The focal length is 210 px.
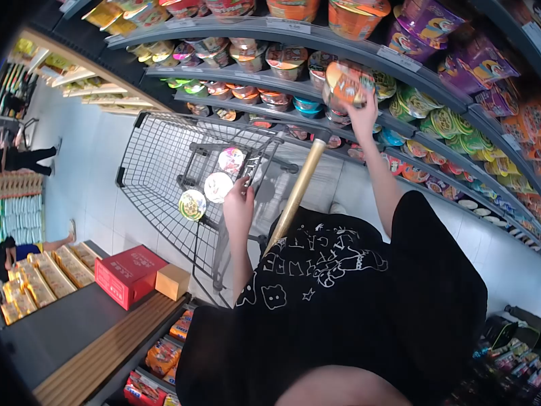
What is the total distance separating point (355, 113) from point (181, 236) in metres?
0.697

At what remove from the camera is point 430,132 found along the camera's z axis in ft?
1.825

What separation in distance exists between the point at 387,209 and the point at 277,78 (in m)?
0.572

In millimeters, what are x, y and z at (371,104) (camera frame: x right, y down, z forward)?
(236, -240, 417)

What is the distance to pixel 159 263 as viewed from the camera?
1434 millimetres

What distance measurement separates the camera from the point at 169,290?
1.277 metres

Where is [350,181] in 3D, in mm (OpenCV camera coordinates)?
(543, -149, 1347)

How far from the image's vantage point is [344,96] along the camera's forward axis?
432mm

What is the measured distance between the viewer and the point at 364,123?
0.434m

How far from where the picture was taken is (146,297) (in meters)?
1.151

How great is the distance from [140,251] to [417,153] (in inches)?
78.63

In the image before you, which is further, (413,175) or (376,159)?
(413,175)

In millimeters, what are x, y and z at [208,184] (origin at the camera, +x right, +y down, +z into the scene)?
(-274, -83, 895)

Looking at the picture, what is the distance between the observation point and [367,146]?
43.0cm

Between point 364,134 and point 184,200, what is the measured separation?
78.8cm

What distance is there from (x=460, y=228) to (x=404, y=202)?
188.2cm

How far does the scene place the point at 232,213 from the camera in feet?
1.323

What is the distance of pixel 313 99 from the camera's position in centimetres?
71.4

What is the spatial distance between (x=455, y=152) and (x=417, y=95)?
0.376 metres
